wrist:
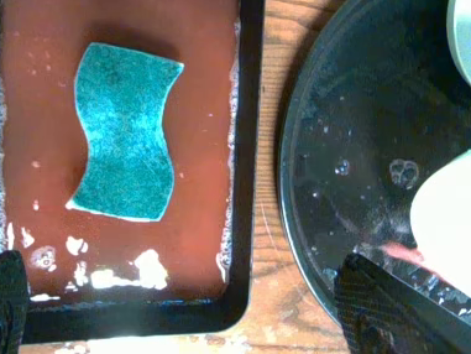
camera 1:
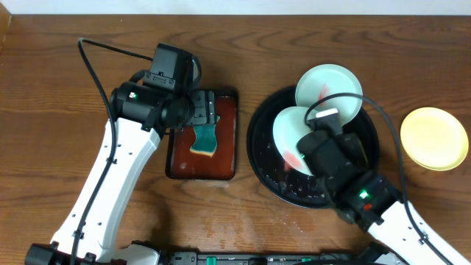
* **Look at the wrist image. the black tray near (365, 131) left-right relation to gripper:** Right
